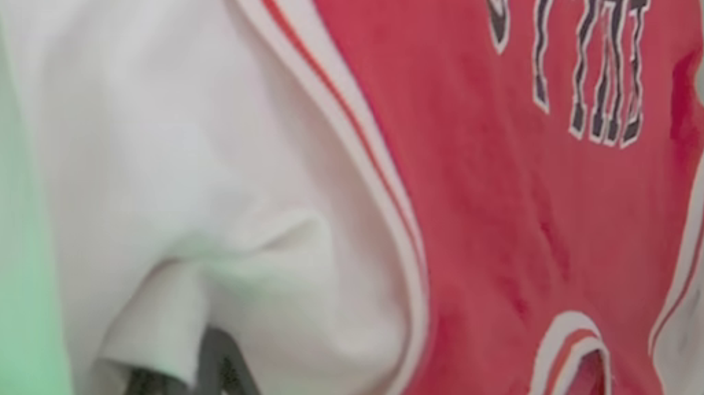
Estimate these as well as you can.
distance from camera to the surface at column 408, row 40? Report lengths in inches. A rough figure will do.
7
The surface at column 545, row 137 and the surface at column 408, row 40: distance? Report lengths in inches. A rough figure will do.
3
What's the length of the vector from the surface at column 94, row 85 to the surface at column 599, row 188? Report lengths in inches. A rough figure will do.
8
